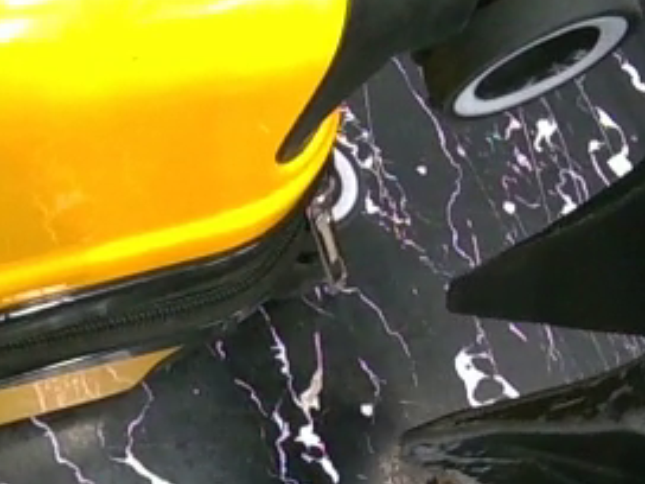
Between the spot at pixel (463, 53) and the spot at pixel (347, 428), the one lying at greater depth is the spot at pixel (347, 428).
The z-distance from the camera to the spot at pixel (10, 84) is 15 cm.
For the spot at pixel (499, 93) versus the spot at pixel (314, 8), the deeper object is the spot at pixel (499, 93).
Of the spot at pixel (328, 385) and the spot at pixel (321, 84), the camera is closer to the spot at pixel (321, 84).
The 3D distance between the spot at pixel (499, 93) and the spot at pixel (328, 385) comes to 18 cm.
